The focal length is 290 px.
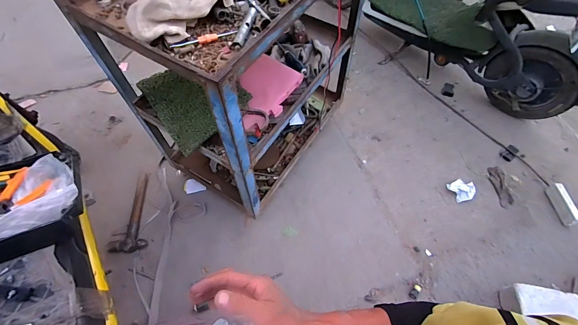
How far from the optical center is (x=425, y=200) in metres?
1.143

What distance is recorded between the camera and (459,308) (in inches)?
12.24

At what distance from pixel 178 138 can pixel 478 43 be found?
4.122ft

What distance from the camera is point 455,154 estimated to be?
48.78 inches

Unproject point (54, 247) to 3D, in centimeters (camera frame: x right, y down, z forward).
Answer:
(-51.4, 18.8, 65.8)

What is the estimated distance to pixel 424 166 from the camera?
3.980 feet

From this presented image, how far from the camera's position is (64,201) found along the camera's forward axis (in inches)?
24.67

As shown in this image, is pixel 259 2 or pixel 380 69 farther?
pixel 380 69

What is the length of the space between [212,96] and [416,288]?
0.875 m

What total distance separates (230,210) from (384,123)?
782mm

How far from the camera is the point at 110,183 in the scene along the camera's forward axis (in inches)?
44.29

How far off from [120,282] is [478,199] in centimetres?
131.5

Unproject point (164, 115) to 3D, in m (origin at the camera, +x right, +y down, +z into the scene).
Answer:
(-0.334, -0.127, 0.807)

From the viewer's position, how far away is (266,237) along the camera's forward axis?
1034mm

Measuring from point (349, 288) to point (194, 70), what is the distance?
2.666ft

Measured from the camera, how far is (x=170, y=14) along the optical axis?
1.745 ft

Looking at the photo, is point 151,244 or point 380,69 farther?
point 380,69

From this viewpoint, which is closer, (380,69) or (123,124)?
(123,124)

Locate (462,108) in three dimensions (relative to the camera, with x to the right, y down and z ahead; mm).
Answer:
(826, -259, 1377)

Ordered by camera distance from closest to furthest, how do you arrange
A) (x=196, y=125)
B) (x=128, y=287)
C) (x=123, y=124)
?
(x=196, y=125) → (x=128, y=287) → (x=123, y=124)

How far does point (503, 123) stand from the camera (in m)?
1.368

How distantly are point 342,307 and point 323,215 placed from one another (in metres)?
0.306

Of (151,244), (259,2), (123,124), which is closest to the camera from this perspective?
(259,2)
